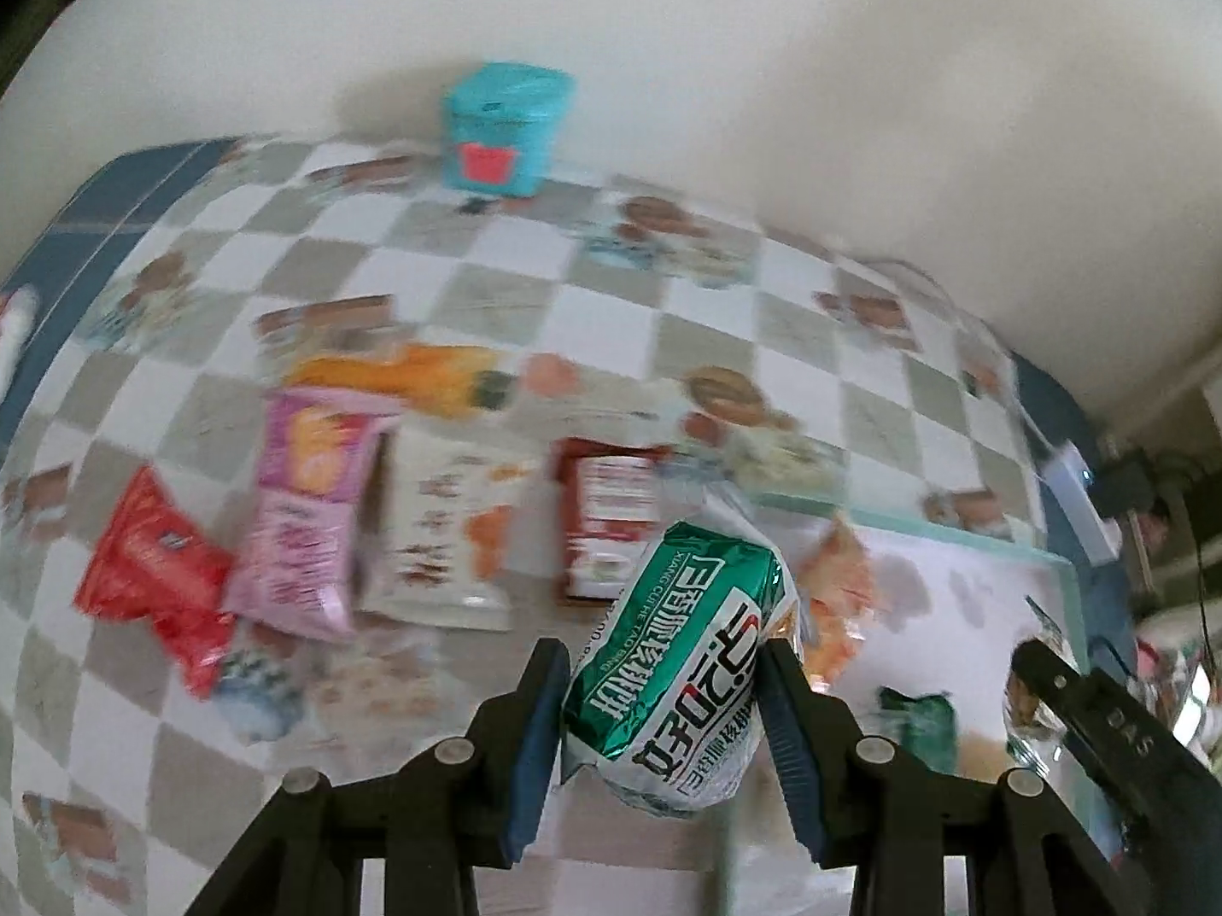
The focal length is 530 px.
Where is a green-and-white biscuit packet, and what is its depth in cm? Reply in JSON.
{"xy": [688, 656], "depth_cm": 10.0}
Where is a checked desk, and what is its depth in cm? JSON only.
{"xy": [489, 290], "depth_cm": 28.4}
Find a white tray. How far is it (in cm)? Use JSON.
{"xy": [960, 580], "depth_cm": 30.2}
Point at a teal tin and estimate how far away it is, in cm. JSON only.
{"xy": [500, 127], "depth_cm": 26.2}
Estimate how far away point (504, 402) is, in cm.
25.8
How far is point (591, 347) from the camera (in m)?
0.29
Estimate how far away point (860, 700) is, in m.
0.25
